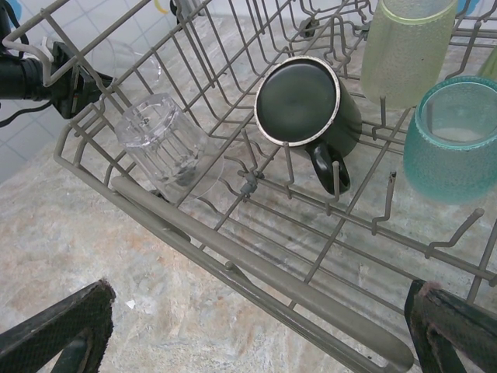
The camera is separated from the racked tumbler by 27.3 centimetres.
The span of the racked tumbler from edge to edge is 6.6 centimetres.
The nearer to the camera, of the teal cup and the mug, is the teal cup.
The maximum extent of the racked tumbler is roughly 9.8 centimetres.
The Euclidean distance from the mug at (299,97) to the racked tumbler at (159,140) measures 13.0 centimetres.
